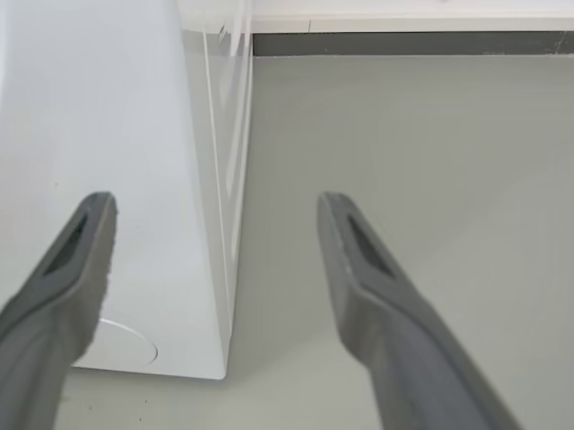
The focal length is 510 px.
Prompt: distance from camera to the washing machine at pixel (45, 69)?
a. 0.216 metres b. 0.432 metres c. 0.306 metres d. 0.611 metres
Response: a.

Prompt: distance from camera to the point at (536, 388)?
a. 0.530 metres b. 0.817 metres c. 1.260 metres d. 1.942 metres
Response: a.

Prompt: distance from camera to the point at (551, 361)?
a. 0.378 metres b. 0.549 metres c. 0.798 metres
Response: b.

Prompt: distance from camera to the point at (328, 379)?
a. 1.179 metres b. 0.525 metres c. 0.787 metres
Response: b.

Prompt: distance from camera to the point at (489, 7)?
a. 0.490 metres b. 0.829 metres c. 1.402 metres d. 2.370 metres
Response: b.

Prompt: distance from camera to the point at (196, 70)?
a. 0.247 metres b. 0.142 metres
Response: a.

